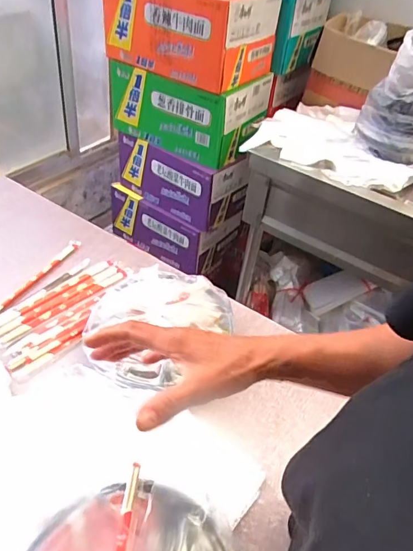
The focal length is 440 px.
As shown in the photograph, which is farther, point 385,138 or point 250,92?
point 250,92

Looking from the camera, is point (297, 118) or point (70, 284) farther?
point (297, 118)

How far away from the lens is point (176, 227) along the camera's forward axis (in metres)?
1.51

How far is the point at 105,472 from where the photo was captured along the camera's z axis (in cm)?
53.3

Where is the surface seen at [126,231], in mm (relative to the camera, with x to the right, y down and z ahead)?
(-310, -171, 1692)

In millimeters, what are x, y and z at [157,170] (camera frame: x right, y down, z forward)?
(-163, -348, 1443)

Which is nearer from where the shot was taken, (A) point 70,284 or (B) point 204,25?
(A) point 70,284

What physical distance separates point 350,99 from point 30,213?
39.24 inches

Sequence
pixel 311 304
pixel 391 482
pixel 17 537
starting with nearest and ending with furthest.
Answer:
pixel 391 482, pixel 17 537, pixel 311 304

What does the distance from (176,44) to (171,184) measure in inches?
16.53

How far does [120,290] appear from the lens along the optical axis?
0.70 m

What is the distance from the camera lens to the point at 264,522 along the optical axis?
0.52 metres

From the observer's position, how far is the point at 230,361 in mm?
361

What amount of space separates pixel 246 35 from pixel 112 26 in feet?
1.31

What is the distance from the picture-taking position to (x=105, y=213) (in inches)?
75.29

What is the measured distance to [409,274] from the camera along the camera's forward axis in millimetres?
1114

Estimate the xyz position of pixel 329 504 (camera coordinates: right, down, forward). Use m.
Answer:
(0.066, 0.122, 0.234)

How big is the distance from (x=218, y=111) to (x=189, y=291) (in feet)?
2.35

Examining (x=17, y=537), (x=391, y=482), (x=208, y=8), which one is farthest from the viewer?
(x=208, y=8)

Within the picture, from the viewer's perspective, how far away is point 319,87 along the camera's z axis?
1.37 meters

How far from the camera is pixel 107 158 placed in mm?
1825

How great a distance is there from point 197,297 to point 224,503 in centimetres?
28.2

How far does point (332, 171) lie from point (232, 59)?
1.299 feet
